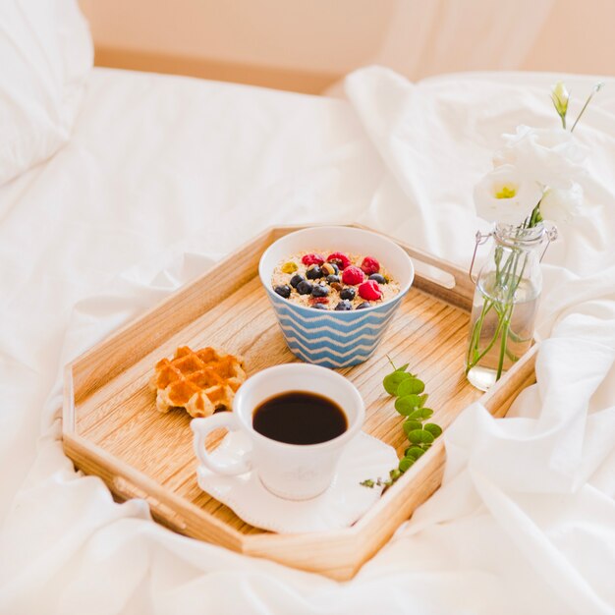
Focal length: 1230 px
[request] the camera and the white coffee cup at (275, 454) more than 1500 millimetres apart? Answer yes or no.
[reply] No
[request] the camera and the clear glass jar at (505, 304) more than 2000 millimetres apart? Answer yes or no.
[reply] No
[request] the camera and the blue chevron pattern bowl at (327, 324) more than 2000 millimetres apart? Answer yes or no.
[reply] No
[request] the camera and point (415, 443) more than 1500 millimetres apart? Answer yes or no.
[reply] No
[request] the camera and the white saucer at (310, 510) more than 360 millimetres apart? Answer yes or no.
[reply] Yes
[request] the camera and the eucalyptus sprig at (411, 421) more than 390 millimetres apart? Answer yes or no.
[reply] Yes
